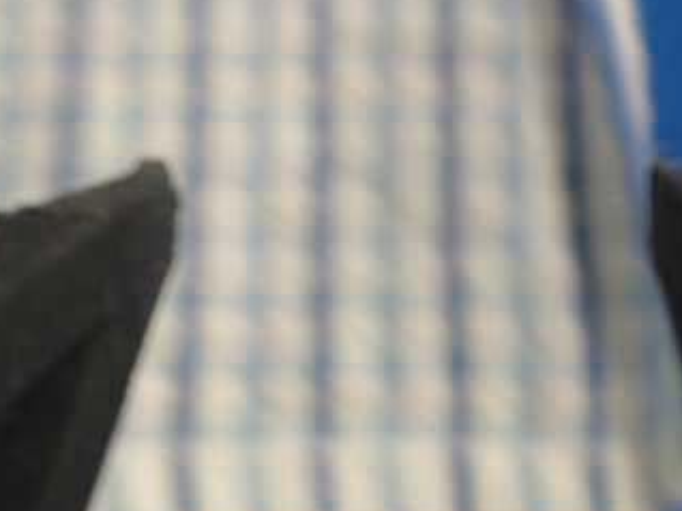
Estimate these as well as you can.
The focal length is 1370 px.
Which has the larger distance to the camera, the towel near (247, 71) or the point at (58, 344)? The towel near (247, 71)
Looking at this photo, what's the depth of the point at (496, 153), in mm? About 260 mm
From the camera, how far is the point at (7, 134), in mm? About 263 mm
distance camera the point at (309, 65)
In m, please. About 0.265 m
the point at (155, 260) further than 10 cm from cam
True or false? True
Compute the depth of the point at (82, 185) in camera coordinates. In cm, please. About 26.0 cm
